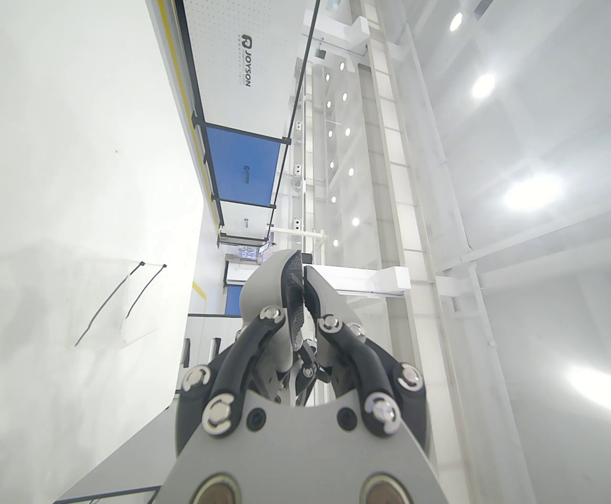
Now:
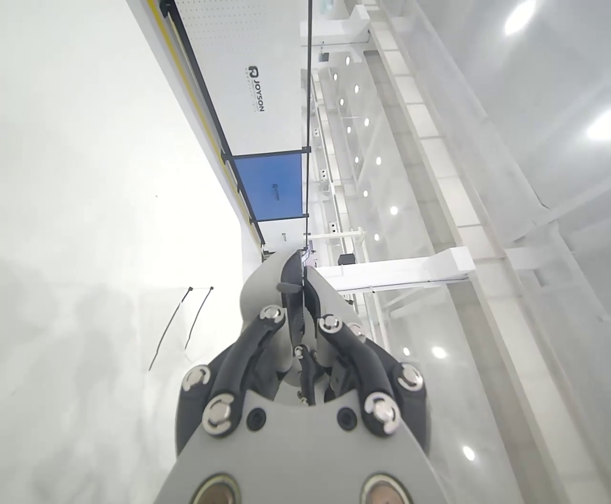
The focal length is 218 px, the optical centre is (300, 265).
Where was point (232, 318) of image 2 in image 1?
[180, 301]
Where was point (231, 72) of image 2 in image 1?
[225, 35]
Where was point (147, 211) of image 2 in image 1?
[107, 168]
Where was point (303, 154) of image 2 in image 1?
[282, 145]
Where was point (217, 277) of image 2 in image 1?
[170, 254]
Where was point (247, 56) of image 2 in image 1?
[244, 23]
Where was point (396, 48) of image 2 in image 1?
[386, 72]
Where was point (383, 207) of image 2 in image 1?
[347, 217]
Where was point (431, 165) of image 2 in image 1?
[393, 189]
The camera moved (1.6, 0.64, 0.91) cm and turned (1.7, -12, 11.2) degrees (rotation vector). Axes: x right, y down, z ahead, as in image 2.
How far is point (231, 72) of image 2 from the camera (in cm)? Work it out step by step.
In image 1: (225, 35)
Lens distortion: too large to triangulate
Depth ≈ 161.3 cm
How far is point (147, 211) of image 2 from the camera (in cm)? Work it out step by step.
In image 1: (107, 168)
Lens distortion: too large to triangulate
Depth ≈ 27.7 cm
